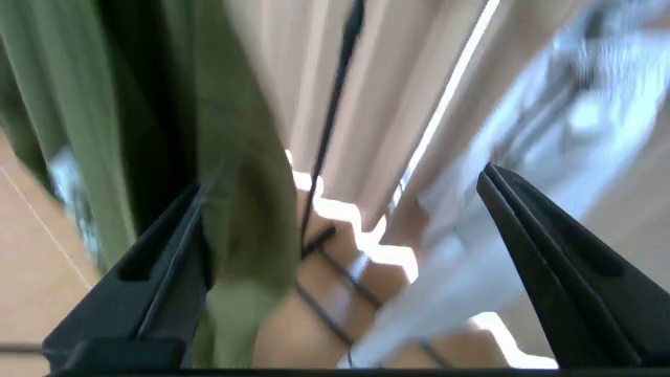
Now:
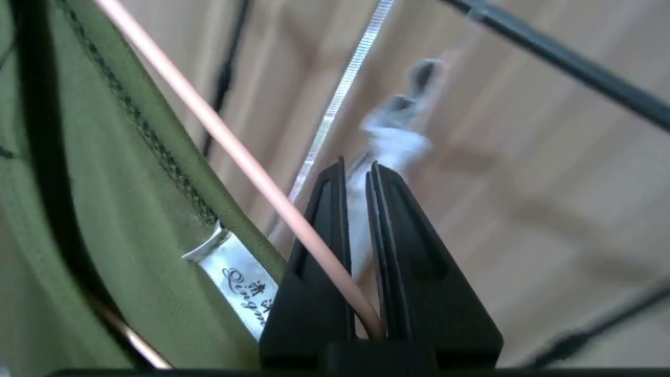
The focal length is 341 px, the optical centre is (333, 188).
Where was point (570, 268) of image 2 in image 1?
out of view
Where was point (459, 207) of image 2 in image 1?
[650, 158]
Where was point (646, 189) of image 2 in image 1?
out of view
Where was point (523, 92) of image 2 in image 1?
out of view
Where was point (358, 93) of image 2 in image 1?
[508, 24]
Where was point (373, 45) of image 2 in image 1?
out of view
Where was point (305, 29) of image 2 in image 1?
out of view
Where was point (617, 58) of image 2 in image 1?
out of view
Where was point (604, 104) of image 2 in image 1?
out of view
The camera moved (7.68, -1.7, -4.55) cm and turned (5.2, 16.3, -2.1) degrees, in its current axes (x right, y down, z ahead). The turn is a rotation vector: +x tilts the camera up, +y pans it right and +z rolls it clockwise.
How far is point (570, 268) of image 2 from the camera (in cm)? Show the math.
Same point in image 1: out of view, so can't triangulate
Estimated depth ≈ 68.4 cm
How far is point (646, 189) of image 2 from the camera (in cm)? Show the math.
Same point in image 1: out of view, so can't triangulate
Estimated depth ≈ 55.7 cm
